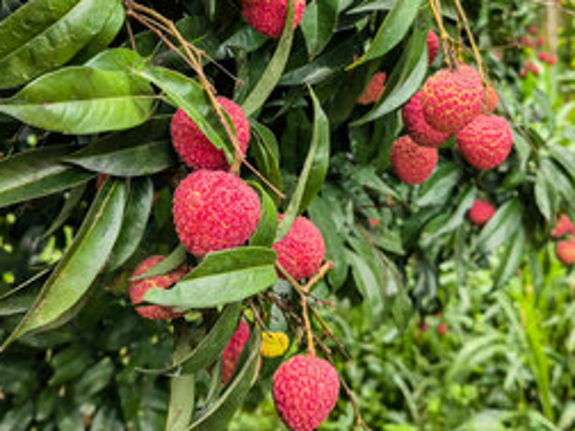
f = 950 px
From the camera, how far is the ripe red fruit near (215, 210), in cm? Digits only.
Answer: 38
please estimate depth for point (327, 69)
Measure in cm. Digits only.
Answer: 50
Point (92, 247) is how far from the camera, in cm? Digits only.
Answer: 38
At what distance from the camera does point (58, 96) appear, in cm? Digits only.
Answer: 35
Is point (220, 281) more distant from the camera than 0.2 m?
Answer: yep
